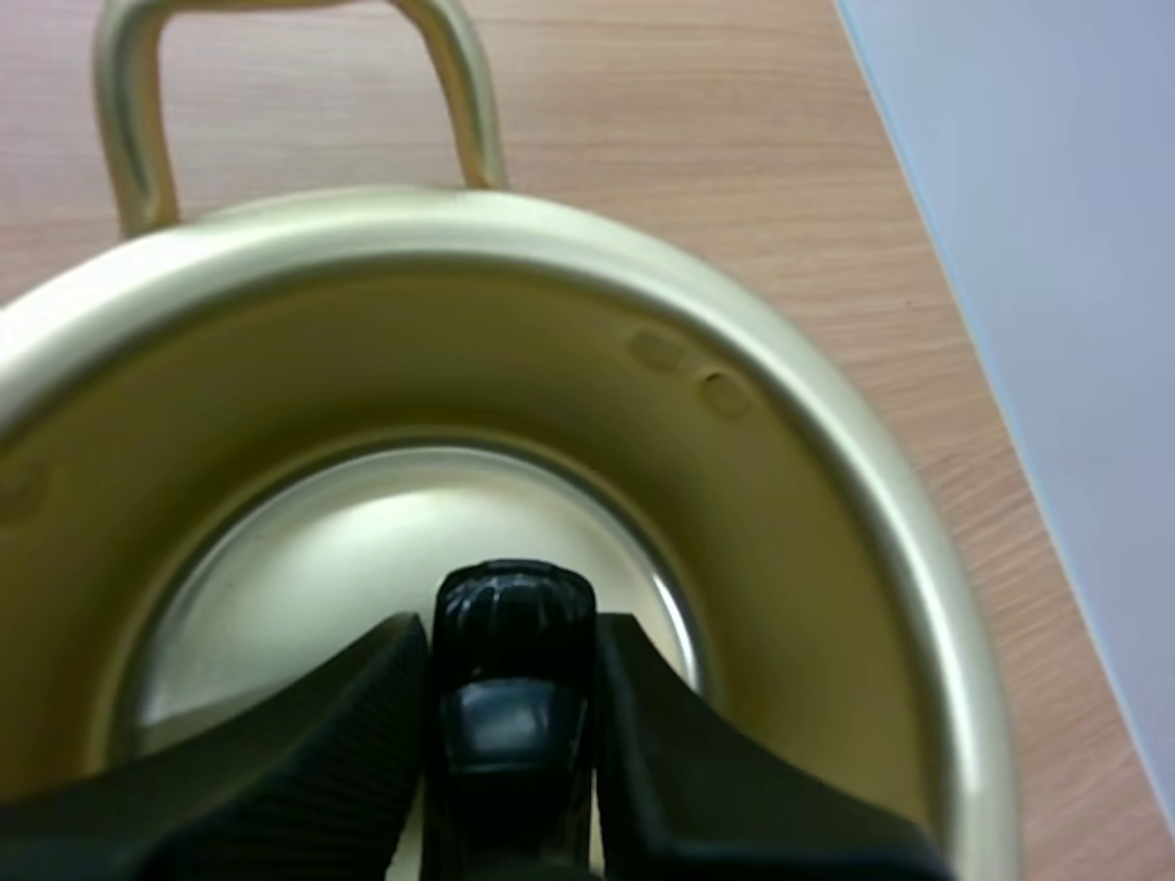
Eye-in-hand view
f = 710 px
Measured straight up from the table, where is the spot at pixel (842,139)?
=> 0.00 metres
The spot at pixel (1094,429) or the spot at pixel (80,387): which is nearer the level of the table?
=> The spot at pixel (1094,429)
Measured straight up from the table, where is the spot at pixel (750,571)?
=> 0.03 metres
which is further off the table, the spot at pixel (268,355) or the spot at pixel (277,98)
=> The spot at pixel (268,355)
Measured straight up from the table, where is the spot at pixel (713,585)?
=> 0.02 metres
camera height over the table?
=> 0.17 metres
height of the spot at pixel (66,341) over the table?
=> 0.07 metres
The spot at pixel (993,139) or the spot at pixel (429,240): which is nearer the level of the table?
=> The spot at pixel (993,139)
